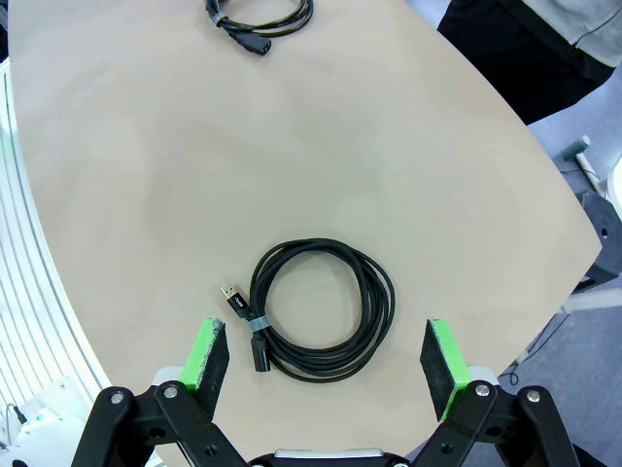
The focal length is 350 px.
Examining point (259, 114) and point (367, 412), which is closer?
point (367, 412)

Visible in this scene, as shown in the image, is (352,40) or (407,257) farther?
(352,40)

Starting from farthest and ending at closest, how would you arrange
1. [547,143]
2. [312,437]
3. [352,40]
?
[547,143]
[352,40]
[312,437]

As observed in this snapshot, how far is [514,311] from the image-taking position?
346 millimetres

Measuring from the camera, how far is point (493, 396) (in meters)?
0.09

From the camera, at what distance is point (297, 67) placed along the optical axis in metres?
0.40

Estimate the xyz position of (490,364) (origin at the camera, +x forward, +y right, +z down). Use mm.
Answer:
(331, 193, 133)

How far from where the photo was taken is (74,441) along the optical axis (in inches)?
14.94

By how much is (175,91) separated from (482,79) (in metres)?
0.41

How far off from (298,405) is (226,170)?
0.828 feet

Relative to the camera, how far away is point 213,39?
407 millimetres

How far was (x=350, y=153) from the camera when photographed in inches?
14.81

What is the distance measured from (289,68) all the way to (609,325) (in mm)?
1764

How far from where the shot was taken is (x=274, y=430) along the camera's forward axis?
310mm

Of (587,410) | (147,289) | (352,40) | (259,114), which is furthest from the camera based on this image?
(587,410)

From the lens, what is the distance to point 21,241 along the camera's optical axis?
480 mm

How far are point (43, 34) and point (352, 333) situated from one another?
70.4cm

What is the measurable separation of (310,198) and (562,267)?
32.3cm

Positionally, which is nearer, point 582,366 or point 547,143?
point 582,366

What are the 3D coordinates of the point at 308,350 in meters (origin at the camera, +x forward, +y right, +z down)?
(0.321, -0.003, 0.103)

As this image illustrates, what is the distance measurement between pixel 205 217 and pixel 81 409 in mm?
383

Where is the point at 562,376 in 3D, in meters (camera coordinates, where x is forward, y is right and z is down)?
(1.149, 1.069, 0.574)

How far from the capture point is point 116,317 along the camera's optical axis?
1.070ft
